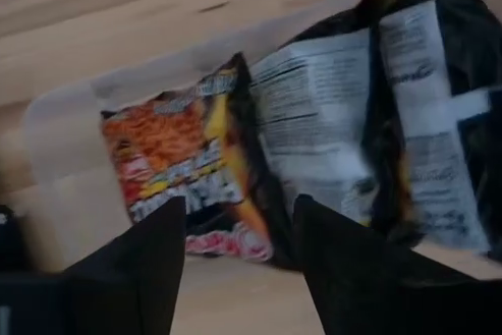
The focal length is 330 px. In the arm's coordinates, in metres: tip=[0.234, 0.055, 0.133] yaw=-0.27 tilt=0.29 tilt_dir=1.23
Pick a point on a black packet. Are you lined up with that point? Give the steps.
Black packet: pixel (445, 41)
Going straight down, the gripper lands at: (223, 168)
Error right in the picture ≈ 0.079 m
Error up in the picture ≈ 0.061 m
Picture right, in the arm's axes = (cos(yaw), sin(yaw)) = (cos(-0.27), sin(-0.27)) = (0.964, -0.267)
Picture up, in the arm's axes = (-sin(yaw), cos(yaw)) = (0.267, 0.964)
Move = error right · picture right + error up · picture up = 0.079 · (0.964, -0.267) + 0.061 · (0.267, 0.964) = (0.092, 0.038) m
Target = tip + move = (0.234, 0.055) + (0.092, 0.038) = (0.326, 0.093) m
Length of the move = √(0.092² + 0.038²) = 0.100 m
Lined up (within 0.02 m)? 0.100 ≥ 0.02, so no
